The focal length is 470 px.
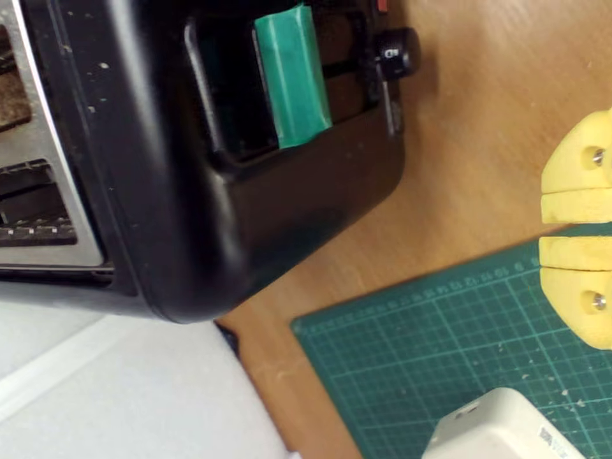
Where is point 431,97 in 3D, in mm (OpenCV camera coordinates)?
(111, -117, 431)

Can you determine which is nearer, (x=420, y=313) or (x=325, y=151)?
(x=325, y=151)

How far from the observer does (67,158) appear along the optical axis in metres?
0.252

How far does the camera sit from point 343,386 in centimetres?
60.2

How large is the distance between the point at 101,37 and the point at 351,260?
0.374 meters

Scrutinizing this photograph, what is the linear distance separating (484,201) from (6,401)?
1.680ft

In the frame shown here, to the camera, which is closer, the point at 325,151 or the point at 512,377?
the point at 325,151

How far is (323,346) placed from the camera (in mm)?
599

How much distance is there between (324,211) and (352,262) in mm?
233

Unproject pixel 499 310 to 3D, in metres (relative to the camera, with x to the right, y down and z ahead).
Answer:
(0.183, 0.077, 0.459)

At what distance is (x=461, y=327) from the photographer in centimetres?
48.7

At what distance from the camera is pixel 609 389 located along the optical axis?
0.426 m

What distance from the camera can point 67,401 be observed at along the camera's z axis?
0.511 m

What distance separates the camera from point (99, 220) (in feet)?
0.832

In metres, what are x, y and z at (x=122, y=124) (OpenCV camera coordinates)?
(-0.087, -0.050, 0.221)

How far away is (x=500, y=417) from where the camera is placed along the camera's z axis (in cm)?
44.2

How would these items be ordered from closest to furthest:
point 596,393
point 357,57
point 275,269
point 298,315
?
point 275,269, point 357,57, point 596,393, point 298,315

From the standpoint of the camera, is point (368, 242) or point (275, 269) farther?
point (368, 242)

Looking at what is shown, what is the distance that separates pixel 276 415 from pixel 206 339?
0.514 feet

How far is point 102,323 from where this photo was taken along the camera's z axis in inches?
22.46

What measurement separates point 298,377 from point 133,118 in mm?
504

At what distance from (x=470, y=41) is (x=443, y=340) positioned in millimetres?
289

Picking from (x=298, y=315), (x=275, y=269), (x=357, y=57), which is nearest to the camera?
(x=275, y=269)
